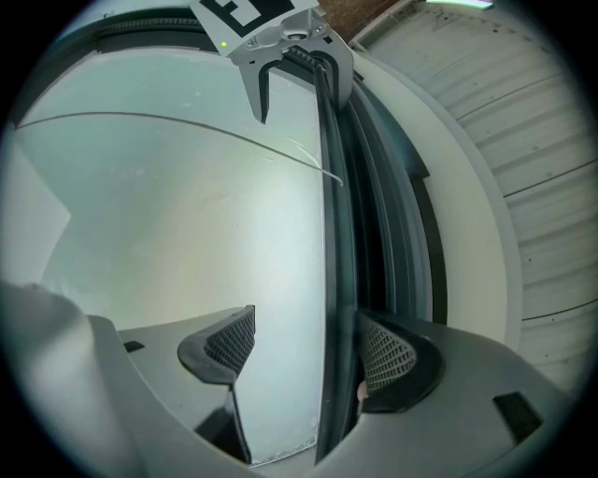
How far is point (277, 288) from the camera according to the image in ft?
0.453

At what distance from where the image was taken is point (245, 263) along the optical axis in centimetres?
12.7

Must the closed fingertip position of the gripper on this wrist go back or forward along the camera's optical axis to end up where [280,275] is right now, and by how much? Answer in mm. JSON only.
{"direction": "forward", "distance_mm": 36}

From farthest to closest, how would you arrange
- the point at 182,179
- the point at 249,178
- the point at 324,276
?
the point at 324,276 > the point at 249,178 > the point at 182,179

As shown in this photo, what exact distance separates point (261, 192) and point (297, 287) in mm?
113

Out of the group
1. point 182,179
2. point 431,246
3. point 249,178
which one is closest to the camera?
point 182,179

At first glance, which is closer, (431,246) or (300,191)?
(300,191)

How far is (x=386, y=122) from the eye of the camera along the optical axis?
38.0 centimetres

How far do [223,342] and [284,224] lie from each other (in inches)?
4.86

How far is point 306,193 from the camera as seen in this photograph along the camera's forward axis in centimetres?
18.6

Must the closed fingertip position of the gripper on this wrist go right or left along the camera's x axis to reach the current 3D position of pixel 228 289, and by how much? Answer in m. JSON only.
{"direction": "left", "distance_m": 0.058}

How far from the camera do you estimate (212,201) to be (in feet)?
0.397

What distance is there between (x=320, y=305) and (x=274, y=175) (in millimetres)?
168

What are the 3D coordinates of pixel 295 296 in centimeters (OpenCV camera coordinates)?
(-0.6, 6.1, 14.6)

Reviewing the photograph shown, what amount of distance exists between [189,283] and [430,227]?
2.865 ft

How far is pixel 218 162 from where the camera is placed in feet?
0.426

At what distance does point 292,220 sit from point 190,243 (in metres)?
0.109

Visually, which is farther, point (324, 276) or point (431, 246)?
point (431, 246)

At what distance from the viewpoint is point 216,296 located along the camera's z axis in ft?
0.350

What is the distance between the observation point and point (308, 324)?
0.146 m

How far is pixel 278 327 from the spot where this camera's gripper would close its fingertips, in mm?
45

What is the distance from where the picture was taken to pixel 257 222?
0.142 metres

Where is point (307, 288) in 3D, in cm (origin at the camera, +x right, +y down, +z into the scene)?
(0.7, 5.6, 15.5)

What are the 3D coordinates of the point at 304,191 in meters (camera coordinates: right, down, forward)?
(0.003, -0.064, 0.184)

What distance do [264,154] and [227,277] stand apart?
0.154m

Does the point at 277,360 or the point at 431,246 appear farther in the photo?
the point at 431,246

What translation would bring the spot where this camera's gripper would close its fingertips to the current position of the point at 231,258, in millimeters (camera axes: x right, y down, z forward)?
(-57, -36, 14)
